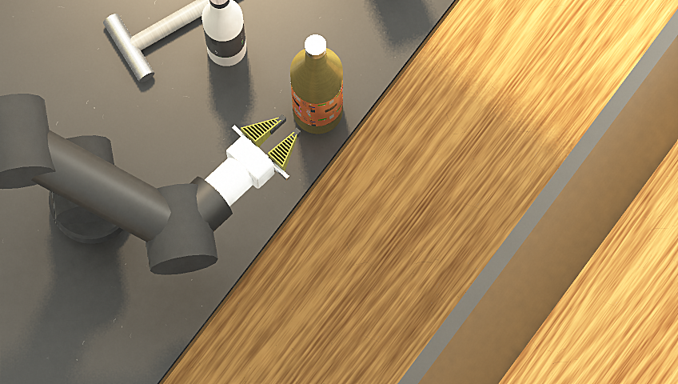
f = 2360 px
Let me know the depth of the bottle seen at <317, 86>. -> Approx. 3.36 m.
Report the depth value at the spot at <91, 221>. -> Approx. 3.43 m.
what is distance of the spot at <143, 52> to the camera -> Approx. 3.59 m.
In this picture, how far from the camera is the hammer seen at <149, 36>? -> Approx. 3.57 m.
From the hammer seen at <149, 36>, how far is the bottle seen at <317, 86>? -> Approx. 0.34 m.
